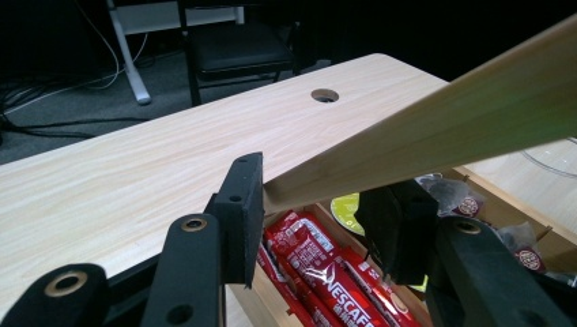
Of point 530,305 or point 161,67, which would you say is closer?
point 530,305

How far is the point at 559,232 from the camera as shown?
0.752 ft

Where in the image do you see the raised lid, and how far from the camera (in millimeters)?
(436,136), 50 millimeters

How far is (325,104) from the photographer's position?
0.503 meters

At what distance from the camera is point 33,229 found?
29.4 centimetres

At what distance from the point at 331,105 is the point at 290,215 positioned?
0.309 metres

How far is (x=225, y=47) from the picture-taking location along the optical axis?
1.197 meters

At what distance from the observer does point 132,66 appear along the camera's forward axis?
180.6cm

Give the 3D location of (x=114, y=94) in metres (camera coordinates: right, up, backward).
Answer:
(-0.999, 0.395, -1.699)

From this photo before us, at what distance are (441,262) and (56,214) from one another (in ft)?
1.213

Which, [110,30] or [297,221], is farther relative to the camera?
[110,30]

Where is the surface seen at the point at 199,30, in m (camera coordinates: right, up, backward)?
(-0.396, 0.595, -1.323)

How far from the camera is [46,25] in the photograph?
1.356 metres

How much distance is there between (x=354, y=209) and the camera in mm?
235

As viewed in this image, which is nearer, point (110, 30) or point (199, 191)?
point (199, 191)

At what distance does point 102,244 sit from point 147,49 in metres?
2.135

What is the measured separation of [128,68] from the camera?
180.2cm

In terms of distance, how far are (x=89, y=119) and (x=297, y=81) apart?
1.415 m
